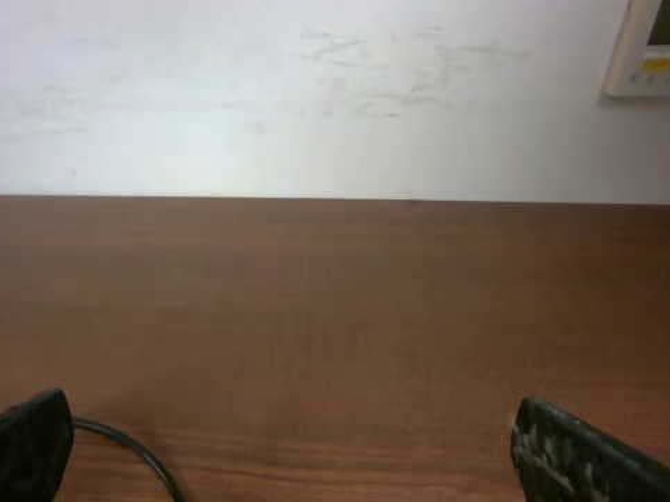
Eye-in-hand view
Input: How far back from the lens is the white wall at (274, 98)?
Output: Around 568 millimeters.
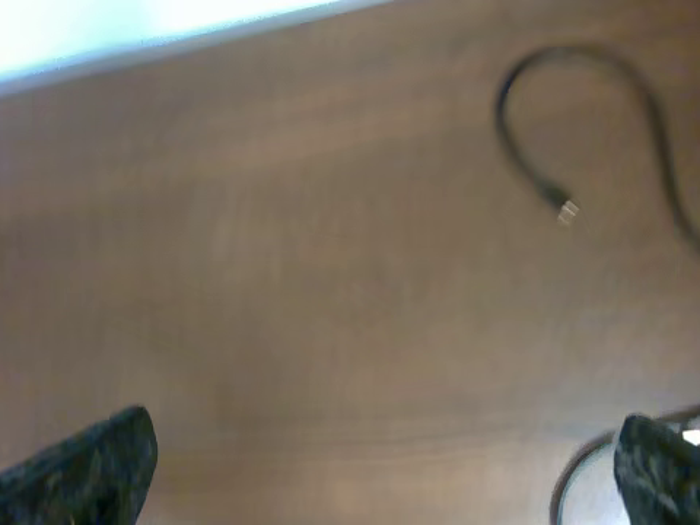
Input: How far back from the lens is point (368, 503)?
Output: Around 397 millimeters.
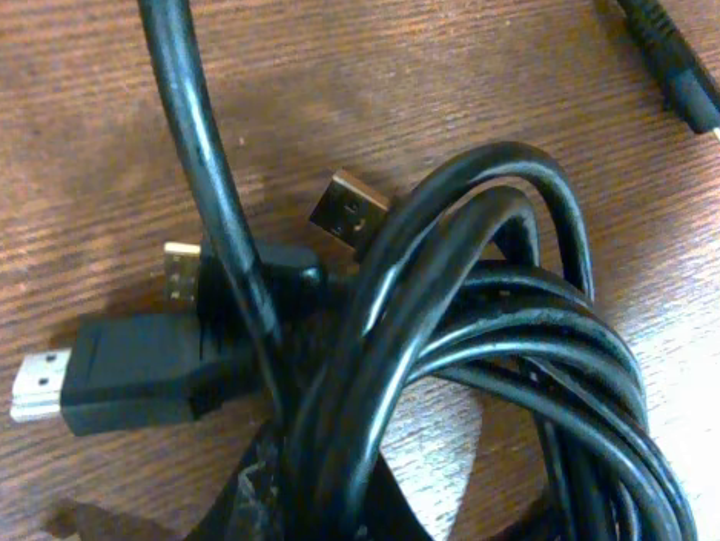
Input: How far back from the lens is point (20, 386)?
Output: Around 86 millimeters.
